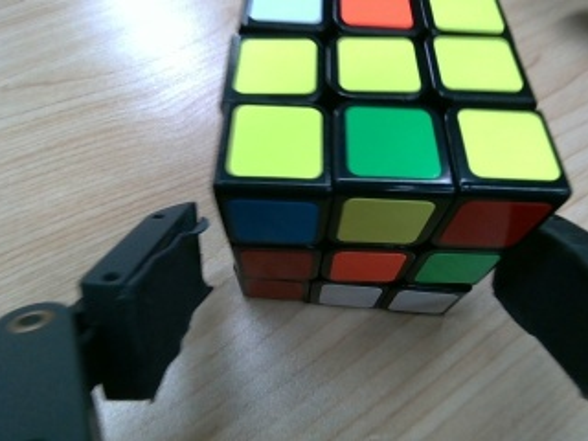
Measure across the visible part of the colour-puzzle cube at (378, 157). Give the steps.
Real span: about 5.1 cm
Edge pixels: (219, 157), (557, 157)
Apparent span = 557 - 219 = 338 px
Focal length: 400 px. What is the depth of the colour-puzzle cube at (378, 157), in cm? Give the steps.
Depth = focal length * real span / apparent span = 400 * 5.1 / 338 = 6.0 cm
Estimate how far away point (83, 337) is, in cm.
6.0
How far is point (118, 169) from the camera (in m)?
0.13
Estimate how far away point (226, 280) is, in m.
0.11
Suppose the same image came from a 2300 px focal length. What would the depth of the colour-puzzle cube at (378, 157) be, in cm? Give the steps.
Depth = focal length * real span / apparent span = 2300 * 5.1 / 338 = 34.7 cm
